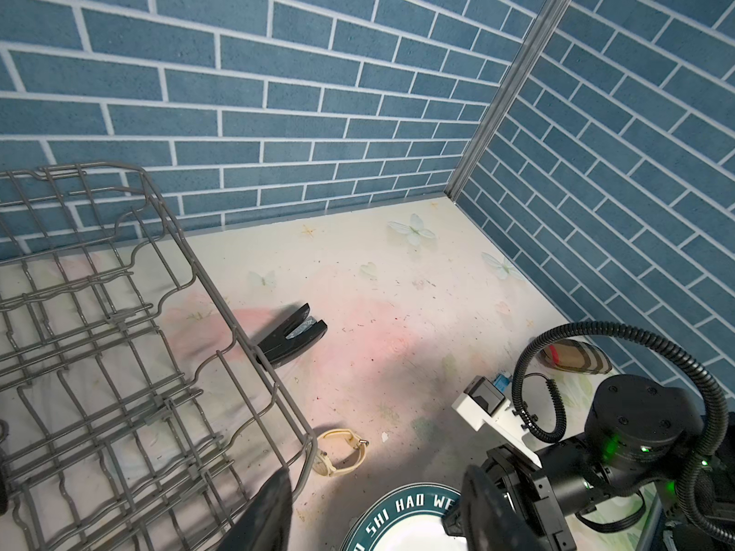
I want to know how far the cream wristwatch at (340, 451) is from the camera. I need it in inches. Somewhere near 14.4 inches.
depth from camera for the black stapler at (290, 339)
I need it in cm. The camera is 40.7 centimeters from the black stapler at (290, 339).
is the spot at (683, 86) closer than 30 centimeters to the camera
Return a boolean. false
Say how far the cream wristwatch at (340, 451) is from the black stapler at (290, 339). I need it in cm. 14.4 centimeters
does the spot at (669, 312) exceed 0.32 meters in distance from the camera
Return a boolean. true
